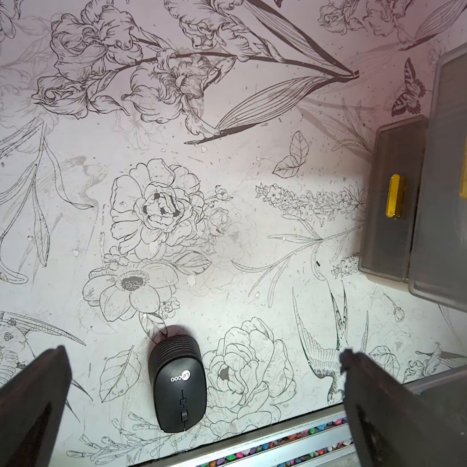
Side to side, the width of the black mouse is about 5.7 centimetres.
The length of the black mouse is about 9.8 centimetres.
